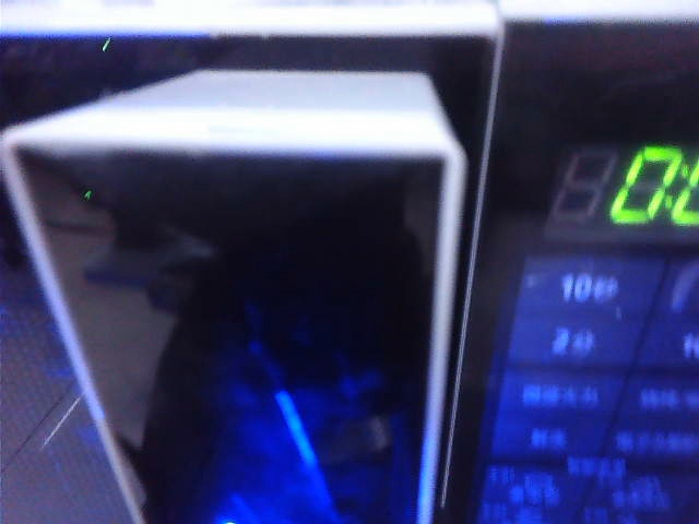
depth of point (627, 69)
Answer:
0.08 m, roughly.
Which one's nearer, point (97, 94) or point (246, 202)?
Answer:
It's point (246, 202).
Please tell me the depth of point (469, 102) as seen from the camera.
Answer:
0.08 m or so.
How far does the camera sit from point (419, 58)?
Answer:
Maybe 0.08 m.
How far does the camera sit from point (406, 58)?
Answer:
Depth: 0.08 m.
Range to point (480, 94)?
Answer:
The camera is 0.08 m from point (480, 94).
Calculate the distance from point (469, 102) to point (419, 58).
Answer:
It's about 0.01 m.
